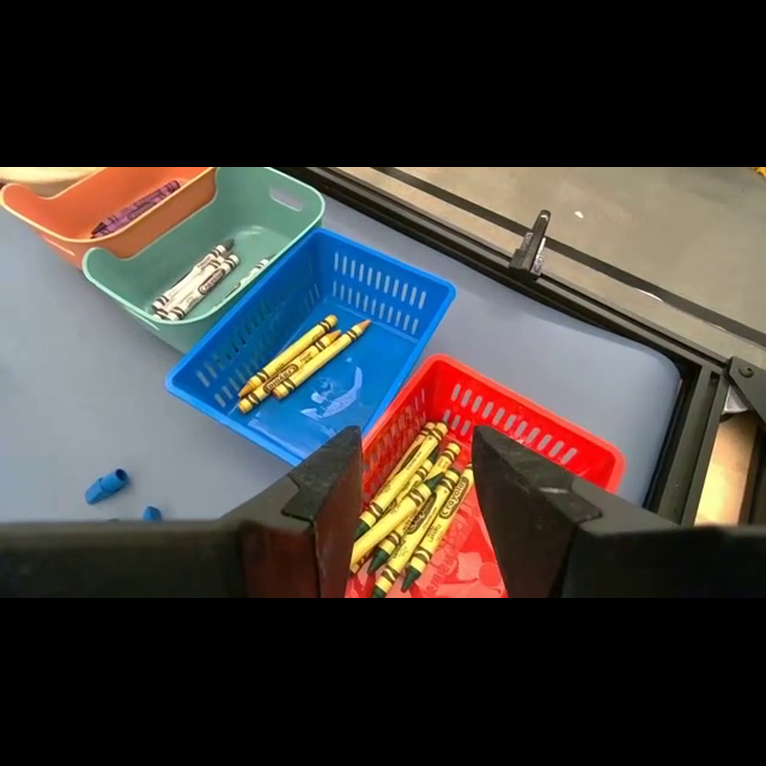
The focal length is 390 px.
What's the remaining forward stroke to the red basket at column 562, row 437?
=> roughly 86 mm
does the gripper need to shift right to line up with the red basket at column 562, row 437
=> yep
